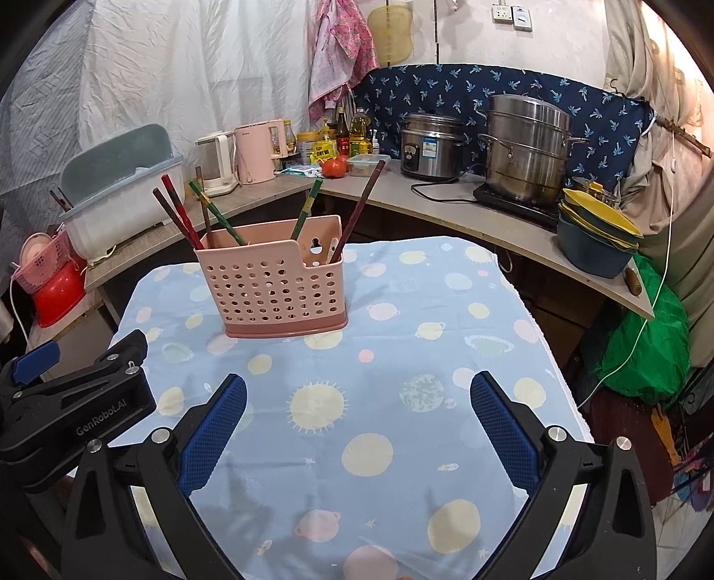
1. At what distance from the camera does the blue planet-print cloth seen at (357, 357) appear?
Options: 75 centimeters | 35 centimeters
35 centimeters
2. Tell me how far into the scene the pink perforated utensil basket seen at (275, 290) sits, measured from the camera.
Options: 10 centimeters | 34 centimeters | 18 centimeters
34 centimeters
3. The curved counter seen at (439, 211) is how far from the camera?
Options: 70 centimeters | 147 centimeters | 308 centimeters | 33 centimeters
70 centimeters
4. Depth-wise, which is further back, the surface at (193, 241) or the steel steamer pot seen at (527, 147)?
Options: the steel steamer pot seen at (527, 147) | the surface at (193, 241)
the steel steamer pot seen at (527, 147)
5. Report the depth value at the rice cooker seen at (431, 145).
Options: 85 centimeters | 48 centimeters
85 centimeters
6. So how far is the steel steamer pot seen at (527, 147) from the curved counter seen at (439, 211)?
Options: 19 centimeters | 33 centimeters
33 centimeters
7. What is the Euclidean distance between the surface at (504, 498) and the rice cooker seen at (431, 145)?
Options: 100 centimeters | 23 centimeters | 208 centimeters | 48 centimeters
100 centimeters
